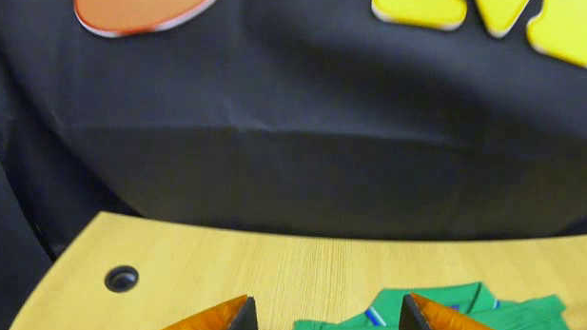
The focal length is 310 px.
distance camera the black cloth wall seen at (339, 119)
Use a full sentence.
Seen from the camera, the black cloth wall seen at (339, 119) lies at a depth of 35.9 cm.
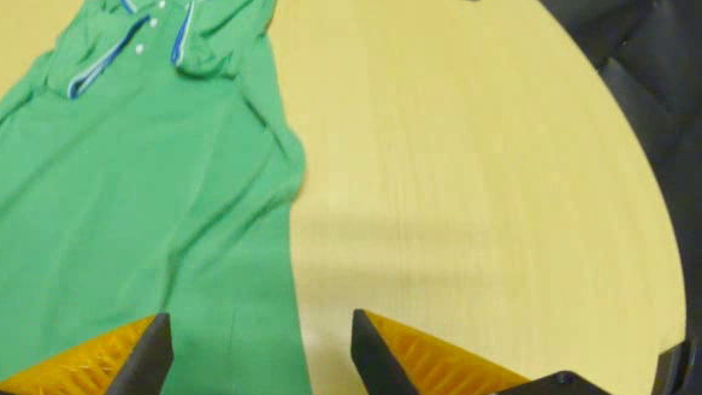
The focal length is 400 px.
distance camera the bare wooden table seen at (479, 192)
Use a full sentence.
Seen from the camera, the bare wooden table seen at (479, 192) lies at a depth of 29.3 cm.
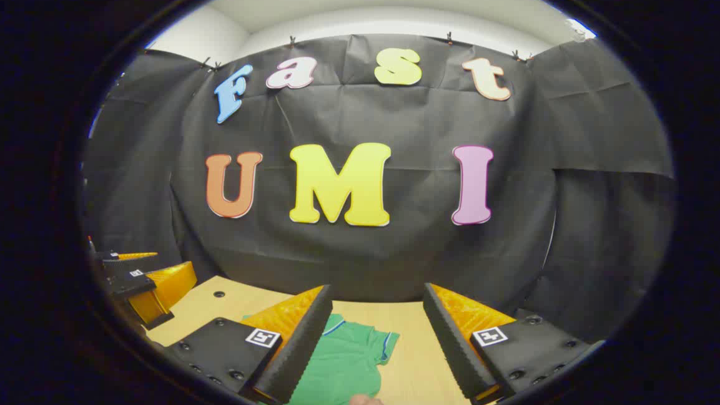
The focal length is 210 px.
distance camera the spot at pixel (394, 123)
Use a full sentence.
Seen from the camera, the spot at pixel (394, 123) lies at a depth of 66.4 cm.
